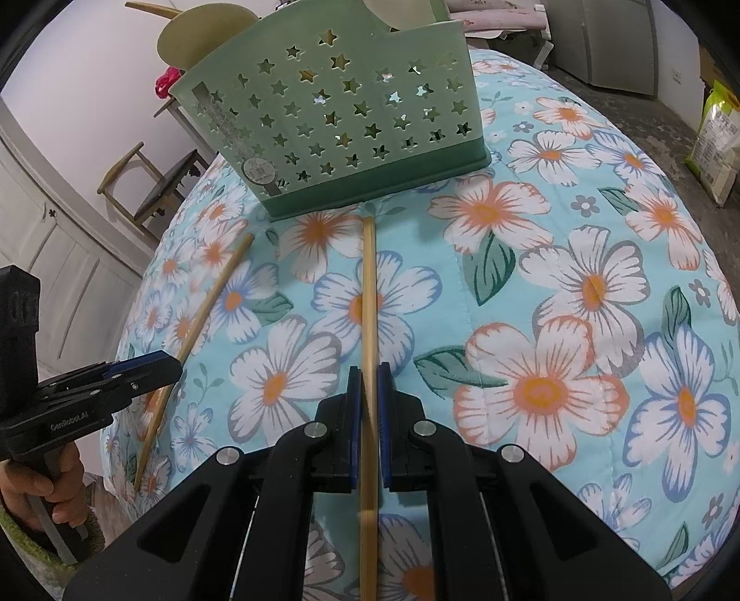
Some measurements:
Quick one: depth of pixel column 589, row 258? Report lengths in centimetres. Reply in plain English. Answer: From the lens, pixel column 589, row 258 is about 10.5 cm away.
Find the depth of pixel column 416, row 525. Report lengths in centimetres. Reply in plain English. Answer: The range from the camera to pixel column 416, row 525 is 8.2 cm.
Pixel column 165, row 199 and pixel column 206, row 337: which is further from the camera? Reply in plain English. Answer: Comparing pixel column 165, row 199 with pixel column 206, row 337, the object at greater depth is pixel column 165, row 199.
Say the depth of pixel column 283, row 284. Report lengths in centimetres. Reply in plain English. Answer: Looking through the camera, pixel column 283, row 284 is about 16.9 cm away.
